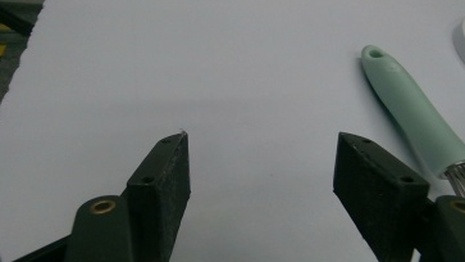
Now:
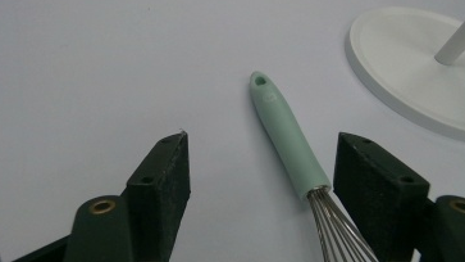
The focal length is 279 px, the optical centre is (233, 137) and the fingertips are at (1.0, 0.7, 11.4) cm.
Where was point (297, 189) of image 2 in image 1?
[427, 165]
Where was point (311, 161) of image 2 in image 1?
[450, 134]
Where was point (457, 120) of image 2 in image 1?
out of view
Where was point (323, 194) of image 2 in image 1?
out of view
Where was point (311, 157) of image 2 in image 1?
[449, 130]
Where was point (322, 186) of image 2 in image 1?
out of view
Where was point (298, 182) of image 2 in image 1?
[428, 157]
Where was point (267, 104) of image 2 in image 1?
[387, 74]
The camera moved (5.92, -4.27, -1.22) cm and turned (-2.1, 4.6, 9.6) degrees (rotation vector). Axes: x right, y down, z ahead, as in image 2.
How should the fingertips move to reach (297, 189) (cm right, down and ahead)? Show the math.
In image 1: (427, 165)
Lens distortion: small
Corrected for the turn = (427, 165) rotated by (2.1, -4.6, -9.6) degrees = (396, 124)
Disparity in x = 396 - 297 = 99 px
Pixels from centre = 396 - 233 = 163 px
Depth = (focal length × move right - pixels from centre × move ahead) / disparity = (279 × 5.92 - 163 × (-1.22)) / 99 = (1651.68 - (-198.86)) / 99 = 1850.54 / 99 = 18.7 cm
Right of the camera = (x - centre x) × depth / focal length = (297 - 233) × 18.7 / 279 = 4.3 cm
Down from the camera = (y - centre y) × depth / focal length = (189 - 137) × 18.7 / 279 = 3.5 cm
From the fingertips = (right, down, depth) - fingertips = (4.3, 3.5, 18.7) - (1.0, 0.7, 11.4) = (3.3, 2.8, 7.3) cm
Between the fingers? no
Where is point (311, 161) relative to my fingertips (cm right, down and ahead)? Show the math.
In image 1: (450, 134)
Lens distortion: small
Corrected for the turn = (450, 134) rotated by (2.1, -4.6, -9.6) degrees = (413, 92)
Disparity in x = 413 - 311 = 102 px
Pixels from centre = 413 - 233 = 180 px
Depth = (focal length × move right - pixels from centre × move ahead) / disparity = (279 × 5.92 - 180 × (-1.22)) / 102 = (1651.68 - (-219.6)) / 102 = 1871.28 / 102 = 18.3 cm
Right of the camera = (x - centre x) × depth / focal length = (311 - 233) × 18.3 / 279 = 5.1 cm
Down from the camera = (y - centre y) × depth / focal length = (161 - 137) × 18.3 / 279 = 1.6 cm
From the fingertips = (right, down, depth) - fingertips = (5.1, 1.6, 18.3) - (1.0, 0.7, 11.4) = (4.1, 0.9, 6.9) cm
Between the fingers? no
